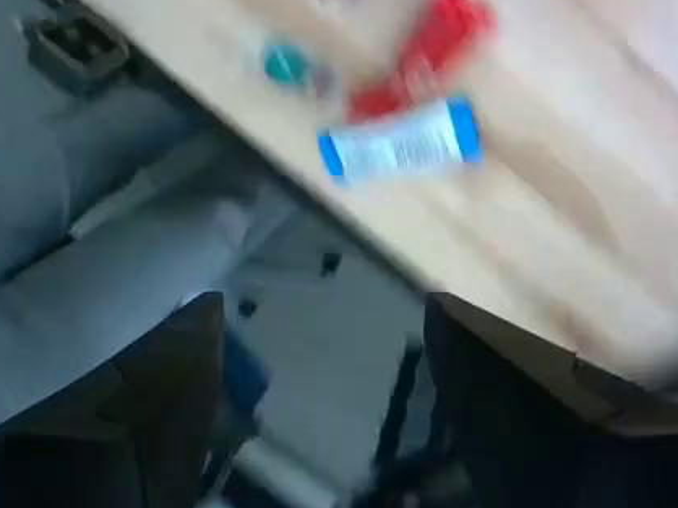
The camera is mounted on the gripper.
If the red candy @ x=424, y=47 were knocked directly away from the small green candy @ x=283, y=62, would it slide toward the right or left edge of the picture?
Right.
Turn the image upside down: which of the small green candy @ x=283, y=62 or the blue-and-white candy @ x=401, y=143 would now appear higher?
The blue-and-white candy.
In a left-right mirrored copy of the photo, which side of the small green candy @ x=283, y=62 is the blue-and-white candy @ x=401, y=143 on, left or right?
Left.
